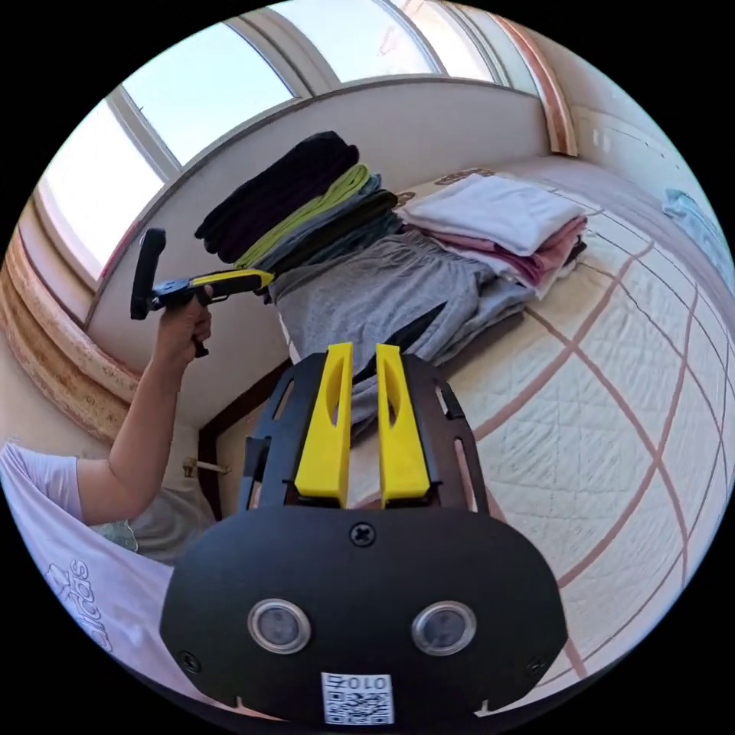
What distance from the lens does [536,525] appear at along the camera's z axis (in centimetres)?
13.9

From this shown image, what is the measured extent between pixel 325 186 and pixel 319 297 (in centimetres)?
24.6

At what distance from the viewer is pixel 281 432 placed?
0.073 metres

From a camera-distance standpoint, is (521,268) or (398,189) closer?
(521,268)

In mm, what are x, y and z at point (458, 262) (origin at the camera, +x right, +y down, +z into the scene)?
(141, -178, 298)

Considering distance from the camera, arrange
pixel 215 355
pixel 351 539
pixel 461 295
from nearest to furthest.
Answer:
1. pixel 351 539
2. pixel 461 295
3. pixel 215 355

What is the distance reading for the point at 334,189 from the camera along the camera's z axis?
346mm

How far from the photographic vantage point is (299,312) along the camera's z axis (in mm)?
397

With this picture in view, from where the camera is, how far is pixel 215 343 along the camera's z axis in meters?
0.976

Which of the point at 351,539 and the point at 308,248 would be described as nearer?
the point at 351,539

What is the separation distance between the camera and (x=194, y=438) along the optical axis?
126.9 centimetres

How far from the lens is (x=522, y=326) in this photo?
248mm

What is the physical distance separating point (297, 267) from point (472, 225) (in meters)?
0.357

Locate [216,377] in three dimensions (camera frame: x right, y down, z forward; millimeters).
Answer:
(-927, 15, 1109)

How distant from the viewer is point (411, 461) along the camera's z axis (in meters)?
0.067

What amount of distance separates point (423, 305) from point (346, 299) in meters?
0.143

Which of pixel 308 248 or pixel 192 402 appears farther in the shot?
pixel 192 402

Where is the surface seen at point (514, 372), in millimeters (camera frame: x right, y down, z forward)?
(175, -4, 224)

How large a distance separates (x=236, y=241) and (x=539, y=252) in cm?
52.9

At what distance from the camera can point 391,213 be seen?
1.354 feet

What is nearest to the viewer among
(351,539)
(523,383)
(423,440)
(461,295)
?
(351,539)

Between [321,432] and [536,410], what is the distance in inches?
9.28

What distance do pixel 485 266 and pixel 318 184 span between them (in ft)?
1.193
